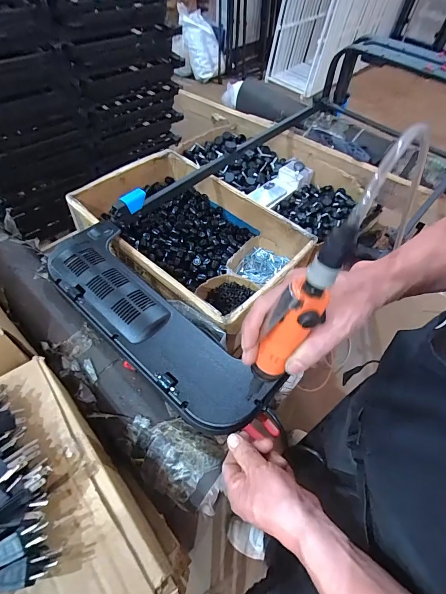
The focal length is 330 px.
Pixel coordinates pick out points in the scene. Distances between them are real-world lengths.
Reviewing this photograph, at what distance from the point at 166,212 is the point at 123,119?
1.346 meters

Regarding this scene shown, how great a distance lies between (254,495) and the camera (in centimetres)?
38.4

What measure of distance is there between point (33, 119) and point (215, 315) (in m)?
1.390

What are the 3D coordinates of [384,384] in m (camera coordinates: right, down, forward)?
(0.178, 0.096, 0.360)

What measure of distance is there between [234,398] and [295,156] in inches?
35.51

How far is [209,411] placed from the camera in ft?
1.566

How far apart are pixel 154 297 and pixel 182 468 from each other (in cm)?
27.5

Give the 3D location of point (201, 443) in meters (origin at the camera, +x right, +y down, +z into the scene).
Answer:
(-0.032, 0.217, 0.486)

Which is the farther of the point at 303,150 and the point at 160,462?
the point at 303,150

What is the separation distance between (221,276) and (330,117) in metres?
0.755

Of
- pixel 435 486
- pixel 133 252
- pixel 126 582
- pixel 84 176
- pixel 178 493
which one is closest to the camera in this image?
pixel 435 486

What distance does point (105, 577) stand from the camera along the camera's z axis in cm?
35.0

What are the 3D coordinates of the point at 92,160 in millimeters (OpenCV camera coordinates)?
(-669, -703, 1687)

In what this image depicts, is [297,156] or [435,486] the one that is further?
[297,156]

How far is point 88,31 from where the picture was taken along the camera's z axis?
147.1cm

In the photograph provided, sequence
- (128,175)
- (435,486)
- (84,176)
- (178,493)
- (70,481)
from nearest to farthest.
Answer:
(435,486), (70,481), (178,493), (128,175), (84,176)

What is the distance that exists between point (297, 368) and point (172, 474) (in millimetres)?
264

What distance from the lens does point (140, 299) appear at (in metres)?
0.572

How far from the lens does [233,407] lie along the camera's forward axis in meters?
0.483

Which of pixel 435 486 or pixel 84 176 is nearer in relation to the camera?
pixel 435 486

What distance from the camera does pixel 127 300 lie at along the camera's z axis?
0.564 m

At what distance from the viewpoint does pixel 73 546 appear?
365 mm

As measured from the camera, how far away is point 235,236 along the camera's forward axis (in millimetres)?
919
